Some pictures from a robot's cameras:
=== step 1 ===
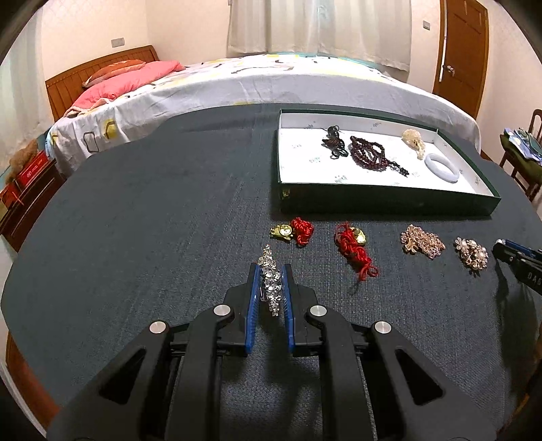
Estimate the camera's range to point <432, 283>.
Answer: 13.6 cm.
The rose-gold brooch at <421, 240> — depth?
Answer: 16.3 cm.
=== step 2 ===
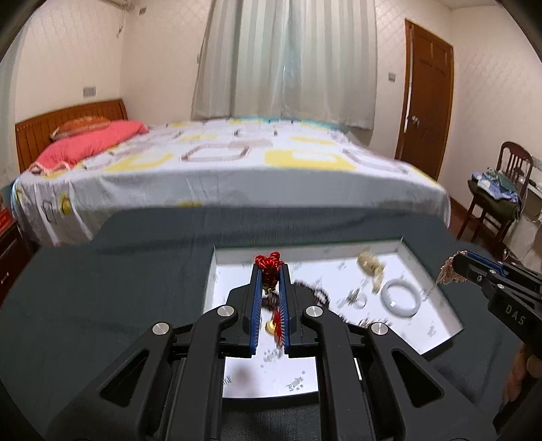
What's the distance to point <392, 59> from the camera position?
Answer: 136.4 cm.
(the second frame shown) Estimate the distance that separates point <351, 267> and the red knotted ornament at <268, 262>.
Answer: 24.0 cm.
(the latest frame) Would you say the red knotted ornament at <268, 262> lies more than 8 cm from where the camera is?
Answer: Yes.
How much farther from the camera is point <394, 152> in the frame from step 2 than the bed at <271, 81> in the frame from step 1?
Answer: 143.3 cm.
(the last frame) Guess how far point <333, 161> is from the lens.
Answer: 58.7 cm.
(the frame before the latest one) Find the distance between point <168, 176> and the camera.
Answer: 25.5 cm.
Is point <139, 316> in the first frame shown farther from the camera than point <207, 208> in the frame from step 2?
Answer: No.
